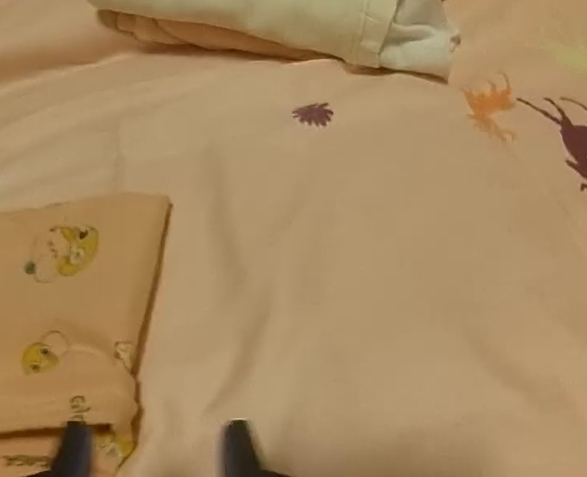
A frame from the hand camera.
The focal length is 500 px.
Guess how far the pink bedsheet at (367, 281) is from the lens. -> 8.7 in
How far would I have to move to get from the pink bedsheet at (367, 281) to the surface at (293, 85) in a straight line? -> 6.6 in
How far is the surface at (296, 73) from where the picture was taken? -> 13.4 in
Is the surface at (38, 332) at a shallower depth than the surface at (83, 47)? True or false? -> true
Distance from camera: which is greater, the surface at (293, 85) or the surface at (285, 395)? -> the surface at (293, 85)
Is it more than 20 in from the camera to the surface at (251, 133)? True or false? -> false
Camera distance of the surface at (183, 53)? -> 15.5 in
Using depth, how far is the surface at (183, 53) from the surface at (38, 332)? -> 10.8 in
